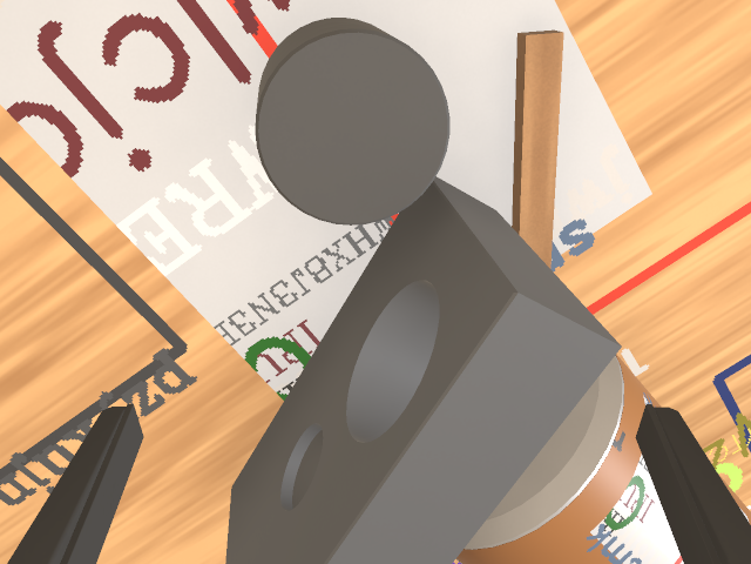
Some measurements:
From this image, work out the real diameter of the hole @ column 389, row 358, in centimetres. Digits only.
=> 4.1
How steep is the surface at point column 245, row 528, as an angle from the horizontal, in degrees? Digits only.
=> 90
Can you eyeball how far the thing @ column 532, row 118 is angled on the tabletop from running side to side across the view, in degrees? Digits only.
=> 87
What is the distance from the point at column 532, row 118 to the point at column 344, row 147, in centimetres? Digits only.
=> 6.3
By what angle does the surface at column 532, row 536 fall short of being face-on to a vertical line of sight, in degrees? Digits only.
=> 11
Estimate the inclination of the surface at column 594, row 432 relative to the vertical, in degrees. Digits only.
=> 33
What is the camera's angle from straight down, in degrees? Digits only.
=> 26
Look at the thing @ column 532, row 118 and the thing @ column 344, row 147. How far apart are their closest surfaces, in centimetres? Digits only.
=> 2.8
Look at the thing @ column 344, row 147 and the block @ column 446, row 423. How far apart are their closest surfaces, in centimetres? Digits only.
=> 0.9
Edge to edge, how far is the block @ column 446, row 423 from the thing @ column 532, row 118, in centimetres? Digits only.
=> 0.5
